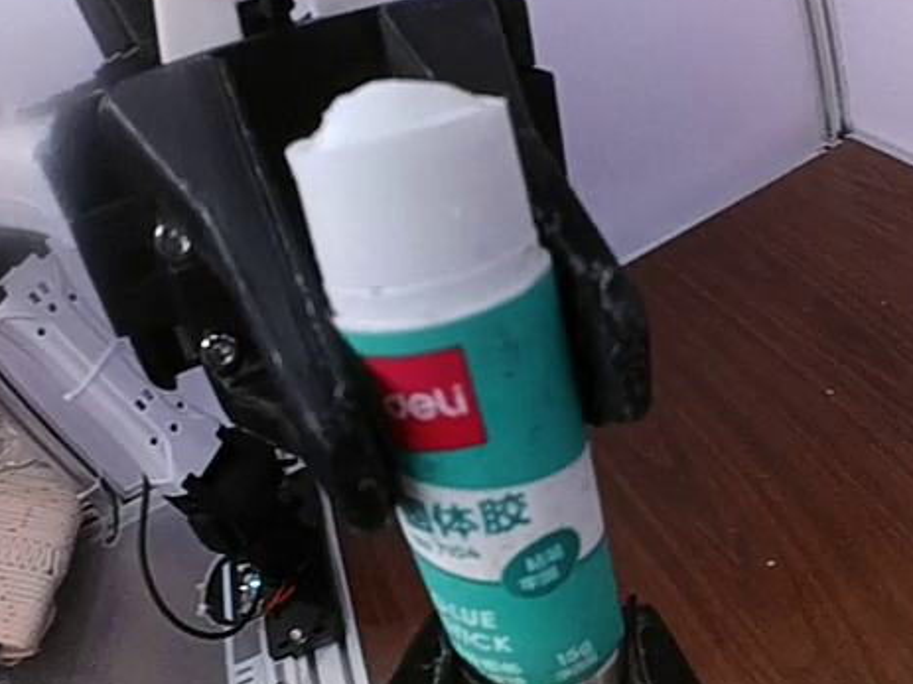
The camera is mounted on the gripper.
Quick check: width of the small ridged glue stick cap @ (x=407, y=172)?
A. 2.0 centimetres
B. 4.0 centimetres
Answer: A
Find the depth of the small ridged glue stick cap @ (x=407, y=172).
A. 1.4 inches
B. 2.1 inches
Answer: B
